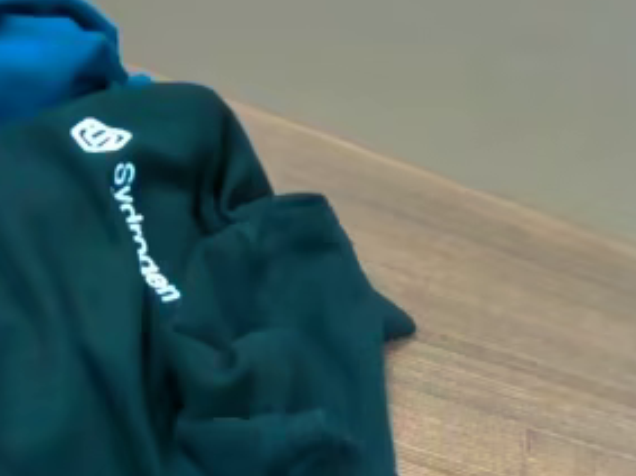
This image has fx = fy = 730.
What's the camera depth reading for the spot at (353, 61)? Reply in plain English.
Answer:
Around 586 millimetres.
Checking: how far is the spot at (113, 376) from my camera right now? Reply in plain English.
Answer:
244 millimetres, roughly.
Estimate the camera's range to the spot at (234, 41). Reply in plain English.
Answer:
Estimated at 602 millimetres.
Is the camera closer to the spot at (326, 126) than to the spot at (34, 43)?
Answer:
no
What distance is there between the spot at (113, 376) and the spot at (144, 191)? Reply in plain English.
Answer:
About 100 millimetres.
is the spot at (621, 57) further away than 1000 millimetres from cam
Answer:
no
